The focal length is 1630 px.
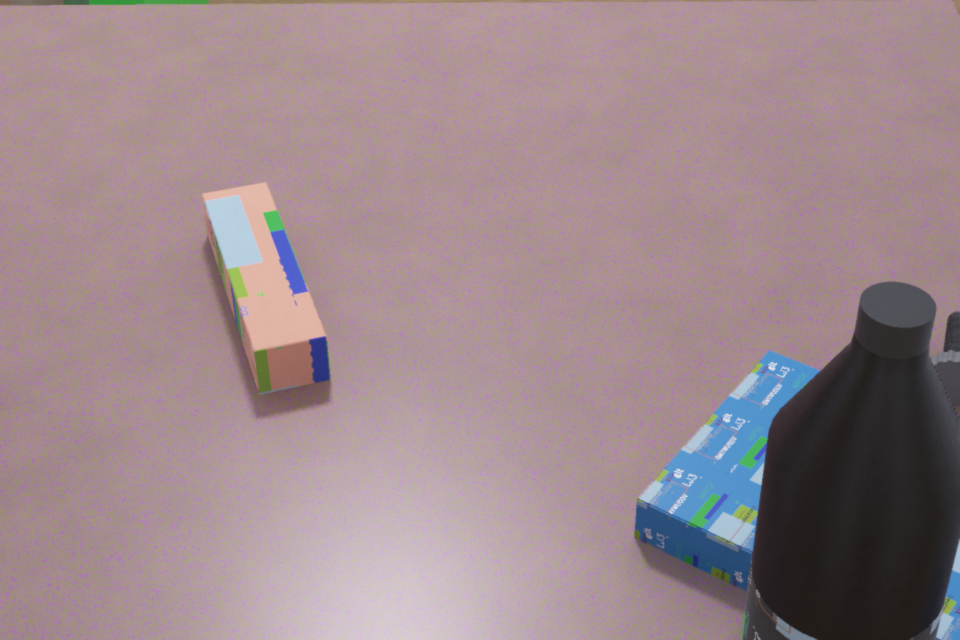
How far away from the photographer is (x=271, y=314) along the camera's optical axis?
43.03 inches

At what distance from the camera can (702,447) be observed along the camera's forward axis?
0.994 m

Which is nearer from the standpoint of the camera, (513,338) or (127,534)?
(127,534)

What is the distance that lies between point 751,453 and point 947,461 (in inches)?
12.69

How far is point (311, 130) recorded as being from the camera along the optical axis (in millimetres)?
1348

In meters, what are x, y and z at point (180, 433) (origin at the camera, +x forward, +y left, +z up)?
(1.058, 0.194, -0.074)

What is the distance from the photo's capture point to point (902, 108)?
4.474 ft

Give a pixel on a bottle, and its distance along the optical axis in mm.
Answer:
(861,489), 665 mm

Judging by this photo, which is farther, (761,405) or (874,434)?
(761,405)

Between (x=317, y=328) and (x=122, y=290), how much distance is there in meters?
0.182

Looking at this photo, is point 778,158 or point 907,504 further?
point 778,158

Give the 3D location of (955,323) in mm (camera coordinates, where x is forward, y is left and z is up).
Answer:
(1097, -319, -2)

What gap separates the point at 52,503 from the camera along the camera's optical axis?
100.9 centimetres

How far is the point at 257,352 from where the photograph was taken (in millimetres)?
1064

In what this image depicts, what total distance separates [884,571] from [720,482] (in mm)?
288

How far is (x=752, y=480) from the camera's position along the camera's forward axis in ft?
3.186

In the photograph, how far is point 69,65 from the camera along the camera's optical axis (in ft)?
4.715

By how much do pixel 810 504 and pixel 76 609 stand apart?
1.520 feet
